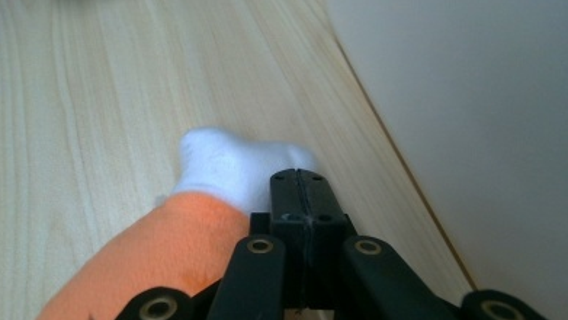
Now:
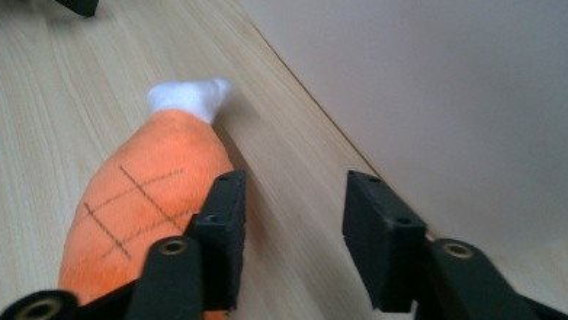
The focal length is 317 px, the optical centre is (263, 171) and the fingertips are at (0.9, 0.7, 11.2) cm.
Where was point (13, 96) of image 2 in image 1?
out of view
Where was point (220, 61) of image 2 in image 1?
[277, 87]
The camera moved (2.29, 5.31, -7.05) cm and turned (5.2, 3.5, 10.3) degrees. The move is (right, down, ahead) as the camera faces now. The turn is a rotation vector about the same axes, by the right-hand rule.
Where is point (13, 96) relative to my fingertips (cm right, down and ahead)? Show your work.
Same point in image 1: out of view, so can't triangulate
Estimated depth ≈ 22.6 cm
Right of the camera ≈ -18.0 cm
Down from the camera ≈ -5.4 cm
From the fingertips = (right, down, depth) - fingertips = (-18.0, -5.4, 22.6) - (0.9, 0.7, 11.2) = (-18.9, -6.1, 11.4) cm
Between the fingers? no
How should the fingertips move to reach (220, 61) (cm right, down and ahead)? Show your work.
Same point in image 1: (277, 87)
Lens distortion: small
With the camera's turn undone = (277, 87) rotated by (-5.2, -3.5, -10.3) degrees = (245, 118)
Disparity in y = 118 - 61 = 57 px
Pixels from centre = 118 - 171 = -53 px
Depth = (focal length · move down - pixels from centre · move ahead) / disparity = (317 · 5.31 - (-53) · (-7.05)) / 57 = (1683.27 - 373.65) / 57 = 1309.62 / 57 = 23.0 cm
Right of the camera = (x - centre x) · depth / focal length = (220 - 263) · 23.0 / 317 = -3.1 cm
Down from the camera = (y - centre y) · depth / focal length = (61 - 171) · 23.0 / 317 = -8.0 cm
From the fingertips = (right, down, depth) - fingertips = (-3.1, -8.0, 23.0) - (0.9, 0.7, 11.2) = (-4.0, -8.7, 11.8) cm
Between the fingers? no
